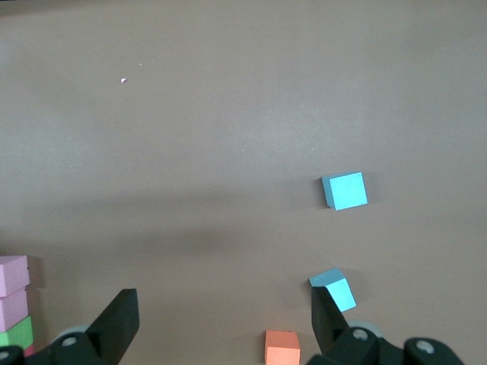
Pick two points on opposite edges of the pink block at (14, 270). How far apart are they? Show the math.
True size: about 6.7 cm
Endpoints: (14, 256), (14, 291)
Size in the image = 291 - 256 = 35 px
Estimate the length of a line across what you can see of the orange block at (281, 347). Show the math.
True size: about 6.3 cm
Endpoints: (265, 347), (299, 347)
Size in the image = 299 - 265 = 34 px
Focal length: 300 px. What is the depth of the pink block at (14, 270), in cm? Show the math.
Depth = focal length * true size / size in the image = 300 * 6.7 / 35 = 57.4 cm
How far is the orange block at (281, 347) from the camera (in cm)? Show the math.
Depth = focal length * true size / size in the image = 300 * 6.3 / 34 = 55.6 cm
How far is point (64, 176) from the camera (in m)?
0.590
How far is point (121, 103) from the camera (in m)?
0.578
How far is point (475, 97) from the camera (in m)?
0.568
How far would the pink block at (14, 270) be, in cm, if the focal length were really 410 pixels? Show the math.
Depth = focal length * true size / size in the image = 410 * 6.7 / 35 = 78.5 cm
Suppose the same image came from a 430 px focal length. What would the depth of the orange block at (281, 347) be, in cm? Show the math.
Depth = focal length * true size / size in the image = 430 * 6.3 / 34 = 79.7 cm
